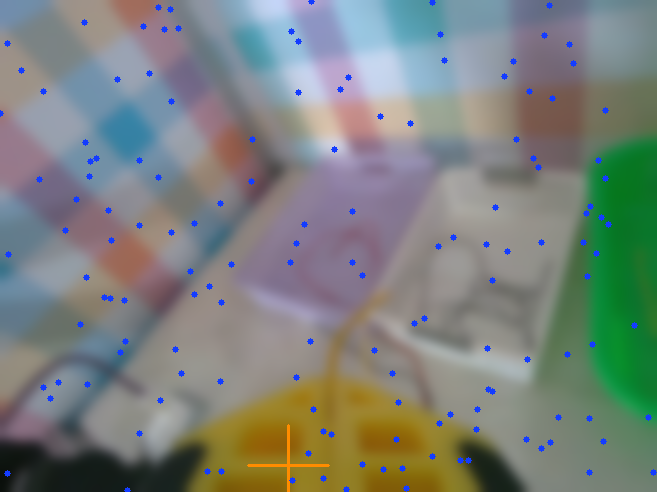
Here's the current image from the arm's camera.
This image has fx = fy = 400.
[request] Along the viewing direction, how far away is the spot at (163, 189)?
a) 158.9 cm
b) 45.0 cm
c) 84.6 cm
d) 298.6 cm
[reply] c
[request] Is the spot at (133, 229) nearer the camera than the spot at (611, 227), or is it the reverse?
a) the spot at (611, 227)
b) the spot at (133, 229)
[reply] a
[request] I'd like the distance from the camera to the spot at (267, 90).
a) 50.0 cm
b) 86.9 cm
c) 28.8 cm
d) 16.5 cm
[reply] b
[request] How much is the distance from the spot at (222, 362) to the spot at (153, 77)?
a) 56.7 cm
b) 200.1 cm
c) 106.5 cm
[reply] a
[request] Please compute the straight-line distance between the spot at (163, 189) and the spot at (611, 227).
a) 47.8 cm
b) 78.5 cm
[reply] b
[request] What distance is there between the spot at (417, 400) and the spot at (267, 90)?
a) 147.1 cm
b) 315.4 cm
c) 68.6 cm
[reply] c
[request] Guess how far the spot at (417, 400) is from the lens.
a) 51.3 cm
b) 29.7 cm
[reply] a
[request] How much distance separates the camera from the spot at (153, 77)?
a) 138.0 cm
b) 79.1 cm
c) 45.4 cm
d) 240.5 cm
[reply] b
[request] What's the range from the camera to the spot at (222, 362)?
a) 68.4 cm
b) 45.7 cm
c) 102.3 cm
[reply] a
